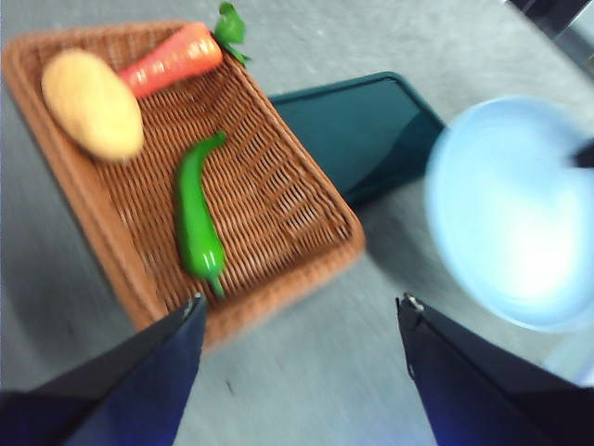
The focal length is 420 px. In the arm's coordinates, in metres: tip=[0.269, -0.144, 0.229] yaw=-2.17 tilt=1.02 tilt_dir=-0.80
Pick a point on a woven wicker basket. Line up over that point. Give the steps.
Woven wicker basket: at (298, 200)
Spot straight below the gripper: (211, 433)
Offset right in the picture ≈ 0.050 m
Offset up in the picture ≈ 0.189 m
Picture right, in the arm's axes = (cos(yaw), sin(yaw)) = (cos(-2.17), sin(-2.17)) = (-0.564, -0.826)
Picture up, in the arm's axes = (-sin(yaw), cos(yaw)) = (0.826, -0.564)
Move = offset right × picture right + offset up × picture up = 0.050 × (-0.564, -0.826) + 0.189 × (0.826, -0.564) = (0.128, -0.148) m
Goal = tip + move = (0.269, -0.144) + (0.128, -0.148) = (0.397, -0.292) m
Distance to move = √(0.128² + (-0.148)²) = 0.196 m
Lined up to begin with (within 0.02 m)? 0.196 ≥ 0.02, so no
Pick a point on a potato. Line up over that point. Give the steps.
Potato: at (91, 103)
Spot straight below the gripper: (211, 433)
Offset right in the picture ≈ -0.127 m
Offset up in the picture ≈ 0.206 m
Picture right, in the arm's axes = (cos(yaw), sin(yaw)) = (cos(-2.17), sin(-2.17)) = (-0.564, -0.826)
Picture up, in the arm's axes = (-sin(yaw), cos(yaw)) = (0.826, -0.564)
Move = offset right × picture right + offset up × picture up = -0.127 × (-0.564, -0.826) + 0.206 × (0.826, -0.564) = (0.242, -0.011) m
Goal = tip + move = (0.269, -0.144) + (0.242, -0.011) = (0.511, -0.155) m
Distance to move = √(0.242² + (-0.011)²) = 0.242 m
Lined up to begin with (within 0.02 m)? 0.242 ≥ 0.02, so no
